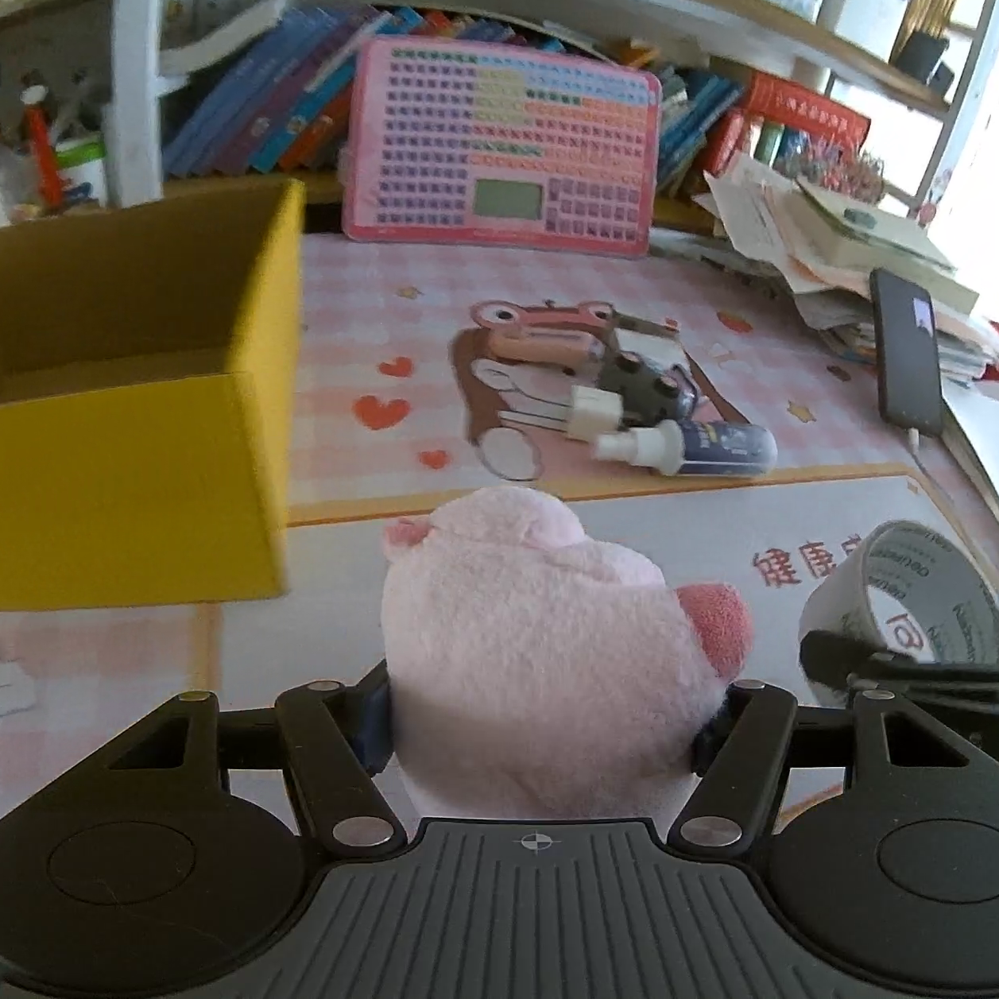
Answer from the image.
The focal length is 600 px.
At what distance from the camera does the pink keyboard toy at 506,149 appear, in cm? 50.1
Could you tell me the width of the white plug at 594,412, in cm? 3.2
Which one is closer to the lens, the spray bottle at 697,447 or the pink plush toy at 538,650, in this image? pink plush toy
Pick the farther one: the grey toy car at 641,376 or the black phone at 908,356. black phone
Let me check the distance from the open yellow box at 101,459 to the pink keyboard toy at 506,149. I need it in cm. 49.2
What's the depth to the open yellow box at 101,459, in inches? 6.4
